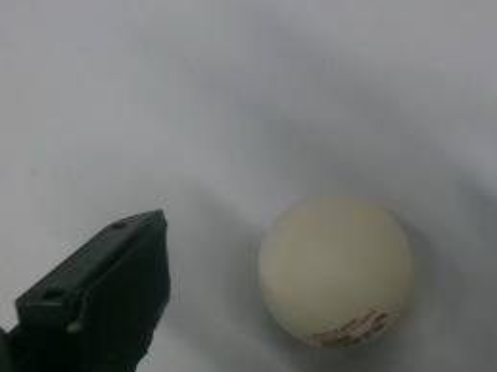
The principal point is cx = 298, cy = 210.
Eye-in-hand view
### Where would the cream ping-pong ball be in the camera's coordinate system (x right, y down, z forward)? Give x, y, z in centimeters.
(0.8, 1.3, 9.4)

